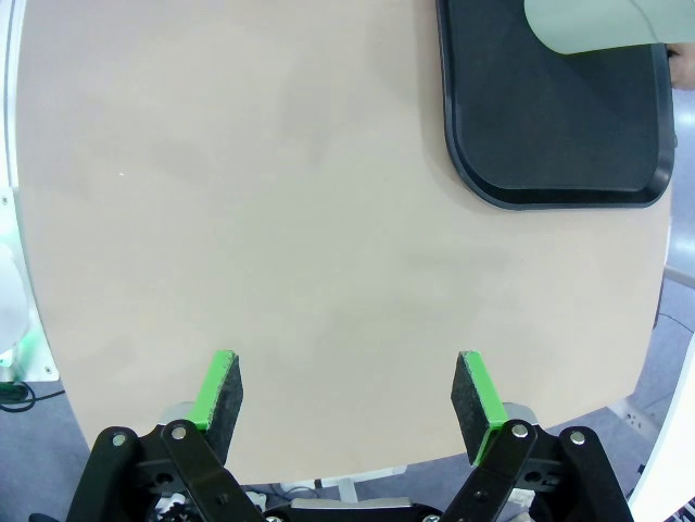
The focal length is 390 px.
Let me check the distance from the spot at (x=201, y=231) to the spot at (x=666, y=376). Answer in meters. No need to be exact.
roughly 2.44 meters
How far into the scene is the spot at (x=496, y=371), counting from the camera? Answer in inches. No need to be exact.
Looks like 13 inches.
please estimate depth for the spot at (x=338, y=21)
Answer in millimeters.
234 millimeters, roughly.
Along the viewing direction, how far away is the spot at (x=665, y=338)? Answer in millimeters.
Estimated at 1519 millimeters.
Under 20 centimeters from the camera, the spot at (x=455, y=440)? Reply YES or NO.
NO
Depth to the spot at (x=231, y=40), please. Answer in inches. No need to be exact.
Approximately 9 inches.
